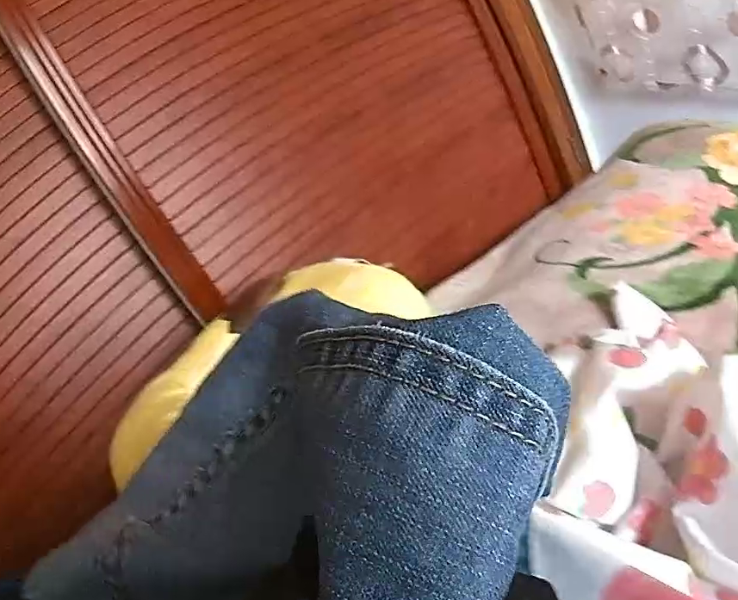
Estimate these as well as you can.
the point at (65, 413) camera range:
596 mm
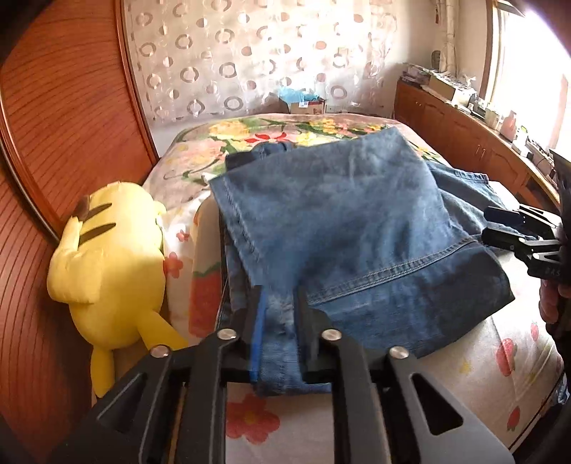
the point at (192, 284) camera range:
192 mm
